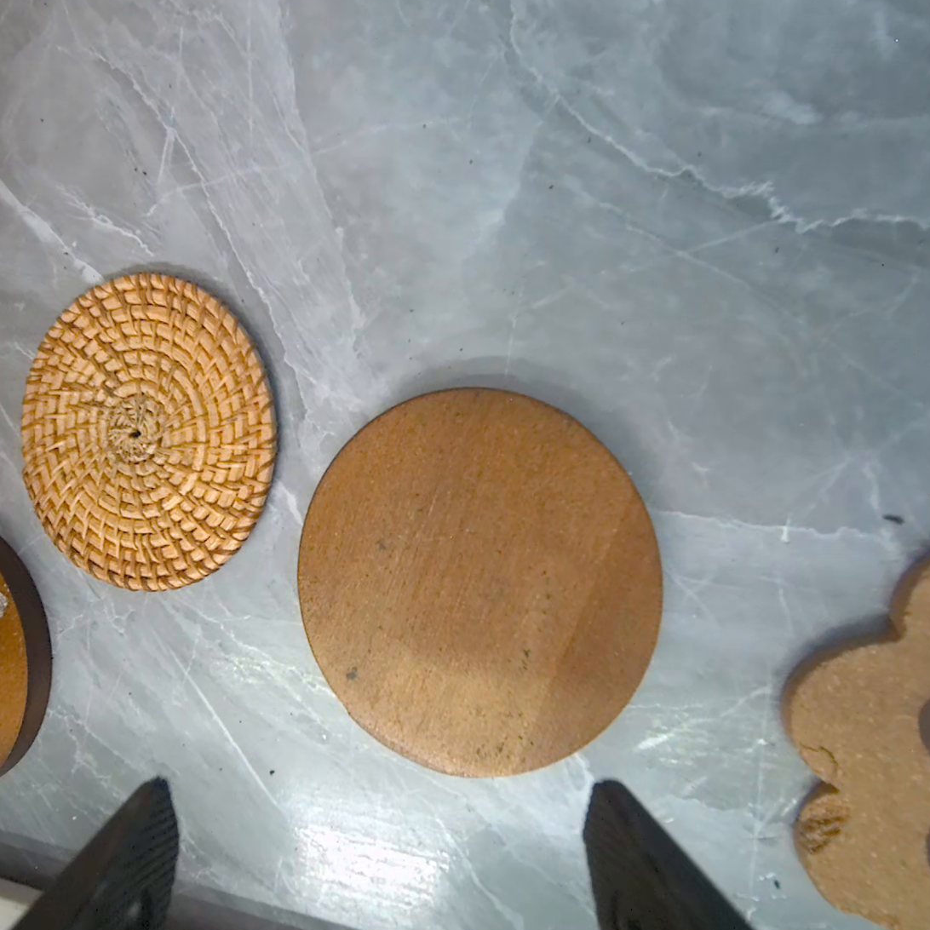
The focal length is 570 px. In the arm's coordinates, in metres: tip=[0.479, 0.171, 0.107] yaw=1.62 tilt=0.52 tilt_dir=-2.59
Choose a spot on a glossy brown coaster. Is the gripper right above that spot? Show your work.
Glossy brown coaster: pixel (479, 576)
Spot straight below the gripper: (467, 664)
Gap right in the image ≈ 0.003 m
Gap up in the image ≈ 0.026 m
Image right, in the arm's axes = (cos(yaw), sin(yaw)) = (cos(1.62), sin(1.62)) = (-0.049, 0.999)
Image up, in the arm's axes = (-sin(yaw), cos(yaw)) = (-0.999, -0.049)
Move = gap right * image right + gap up * image up = 0.003 * (-0.049, 0.999) + 0.026 * (-0.999, -0.049) = (-0.026, 0.002) m
New position = tip + move = (0.479, 0.171) + (-0.026, 0.002) = (0.453, 0.173) m
Distance to move = sqrt((-0.026)^2 + 0.002^2) = 0.026 m
Lined up (within 0.02 m)? 0.026 >= 0.02, so no
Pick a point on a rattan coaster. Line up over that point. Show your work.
Rattan coaster: pixel (150, 430)
Spot straight below the gripper: (467, 664)
Gap right in the image ≈ -0.116 m
Gap up in the image ≈ 0.069 m
Image right, in the arm's axes = (cos(yaw), sin(yaw)) = (cos(1.62), sin(1.62)) = (-0.049, 0.999)
Image up, in the arm's axes = (-sin(yaw), cos(yaw)) = (-0.999, -0.049)
Move = gap right * image right + gap up * image up = -0.116 * (-0.049, 0.999) + 0.069 * (-0.999, -0.049) = (-0.063, -0.119) m
New position = tip + move = (0.479, 0.171) + (-0.063, -0.119) = (0.416, 0.052) m
Distance to move = sqrt((-0.063)^2 + (-0.119)^2) = 0.135 m
Lined up to begin with (within 0.02 m)? 0.135 >= 0.02, so no
